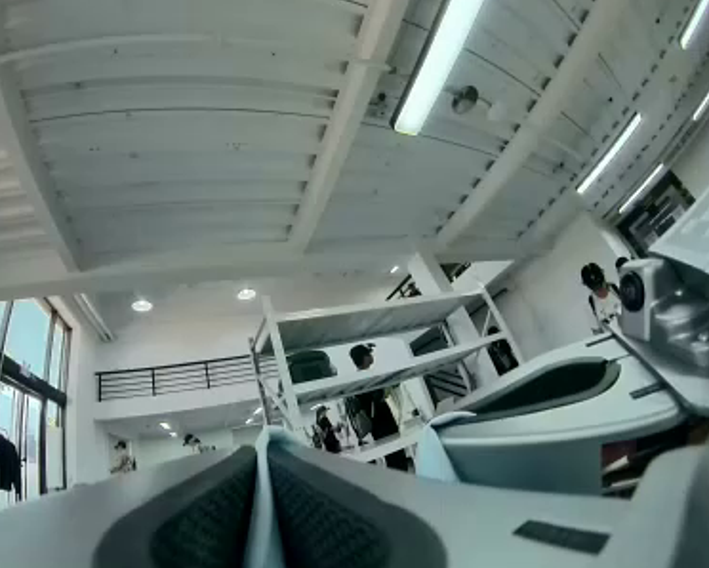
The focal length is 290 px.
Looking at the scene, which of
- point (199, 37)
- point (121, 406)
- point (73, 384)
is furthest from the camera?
point (121, 406)

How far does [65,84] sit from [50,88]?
0.090 meters

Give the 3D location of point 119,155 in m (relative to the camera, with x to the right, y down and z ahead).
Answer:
(-1.352, -0.826, 1.268)

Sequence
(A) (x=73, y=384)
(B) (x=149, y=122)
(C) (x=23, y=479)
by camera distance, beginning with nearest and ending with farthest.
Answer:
(B) (x=149, y=122)
(C) (x=23, y=479)
(A) (x=73, y=384)

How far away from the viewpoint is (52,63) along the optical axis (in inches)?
26.92

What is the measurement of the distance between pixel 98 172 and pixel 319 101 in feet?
4.854

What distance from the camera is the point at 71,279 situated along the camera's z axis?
1.495 metres

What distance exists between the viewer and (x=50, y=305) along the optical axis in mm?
3717

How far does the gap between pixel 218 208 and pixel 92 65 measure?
4.226 ft

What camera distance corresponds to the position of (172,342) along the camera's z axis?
6.346 metres

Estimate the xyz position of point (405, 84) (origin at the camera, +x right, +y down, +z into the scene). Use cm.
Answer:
(40.4, -130.8, 178.3)

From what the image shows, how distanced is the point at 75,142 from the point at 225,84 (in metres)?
0.953

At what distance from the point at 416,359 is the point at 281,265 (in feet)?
4.551

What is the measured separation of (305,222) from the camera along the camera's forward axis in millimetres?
2310

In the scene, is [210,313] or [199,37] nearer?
[199,37]

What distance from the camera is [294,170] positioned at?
201.7 centimetres

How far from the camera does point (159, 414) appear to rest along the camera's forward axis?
214.77 inches

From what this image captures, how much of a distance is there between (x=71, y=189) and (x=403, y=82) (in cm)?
231.5

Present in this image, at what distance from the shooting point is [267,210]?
2.228 m

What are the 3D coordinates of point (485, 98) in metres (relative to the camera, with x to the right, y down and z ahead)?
(1.066, -1.383, 2.045)

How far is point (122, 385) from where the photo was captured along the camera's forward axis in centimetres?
525.7

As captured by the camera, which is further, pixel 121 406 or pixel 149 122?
pixel 121 406

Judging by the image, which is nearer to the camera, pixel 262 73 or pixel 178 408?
pixel 262 73
